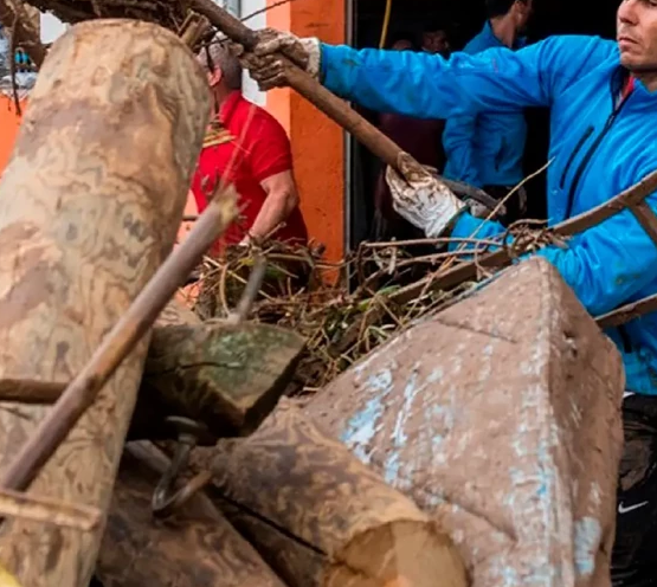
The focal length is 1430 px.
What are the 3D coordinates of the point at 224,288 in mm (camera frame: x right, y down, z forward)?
(-243, -12, 3347)

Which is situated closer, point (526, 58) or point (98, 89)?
point (98, 89)

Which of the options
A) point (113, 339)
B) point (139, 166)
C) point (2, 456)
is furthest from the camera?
point (139, 166)

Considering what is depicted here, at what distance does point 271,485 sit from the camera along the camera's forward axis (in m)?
2.00

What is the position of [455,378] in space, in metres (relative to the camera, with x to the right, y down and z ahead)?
(0.19, 0.13, 2.20)

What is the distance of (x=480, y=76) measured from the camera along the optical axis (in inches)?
150

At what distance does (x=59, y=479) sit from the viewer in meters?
1.62

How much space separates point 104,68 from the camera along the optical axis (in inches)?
77.0

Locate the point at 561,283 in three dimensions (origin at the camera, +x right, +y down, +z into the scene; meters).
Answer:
(0.38, -0.02, 2.31)

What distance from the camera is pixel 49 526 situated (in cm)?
156

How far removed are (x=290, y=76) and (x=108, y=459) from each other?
7.07 feet

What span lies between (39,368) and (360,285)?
5.68ft

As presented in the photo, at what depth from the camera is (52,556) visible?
5.14ft

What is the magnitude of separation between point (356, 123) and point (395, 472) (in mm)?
1830

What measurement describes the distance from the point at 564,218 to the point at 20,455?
2.51 meters

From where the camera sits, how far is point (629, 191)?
301cm

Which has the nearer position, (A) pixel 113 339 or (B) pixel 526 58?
(A) pixel 113 339

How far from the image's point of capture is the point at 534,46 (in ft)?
12.2

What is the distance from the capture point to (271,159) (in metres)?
5.52

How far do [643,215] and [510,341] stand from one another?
3.30 ft

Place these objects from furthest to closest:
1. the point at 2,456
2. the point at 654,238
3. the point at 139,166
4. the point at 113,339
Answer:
1. the point at 654,238
2. the point at 139,166
3. the point at 2,456
4. the point at 113,339

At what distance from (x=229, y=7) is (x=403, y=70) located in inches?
109

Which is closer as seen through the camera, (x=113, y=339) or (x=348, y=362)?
(x=113, y=339)
